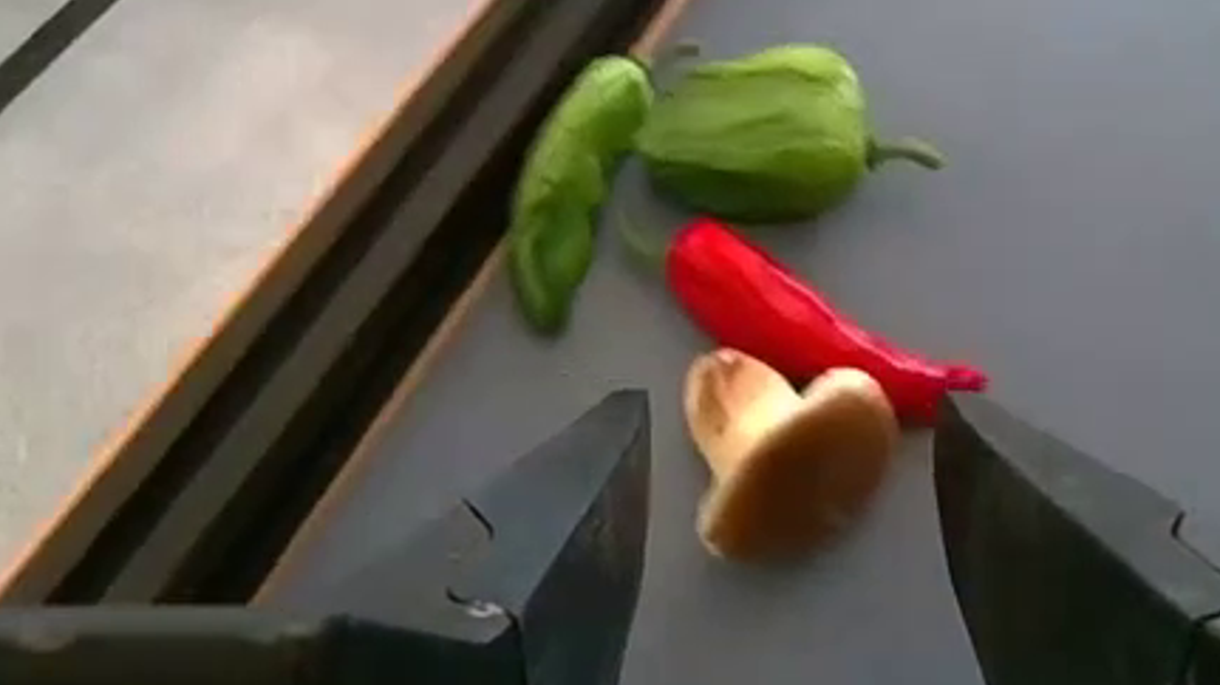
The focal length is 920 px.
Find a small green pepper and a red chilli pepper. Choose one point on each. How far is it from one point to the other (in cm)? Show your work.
Small green pepper: pixel (593, 120), depth: about 15.9 cm
Red chilli pepper: pixel (751, 304), depth: about 14.7 cm
Offset in the image plane: about 4.1 cm
Depth offset = 15.9 - 14.7 = 1.2 cm
Straight-line distance = sqrt(offset in the image plane^2 + depth offset^2) = sqrt(4.1^2 + 1.2^2) = 4.3 cm
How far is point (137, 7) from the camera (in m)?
1.023
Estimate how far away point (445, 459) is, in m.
0.150
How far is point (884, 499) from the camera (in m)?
0.140
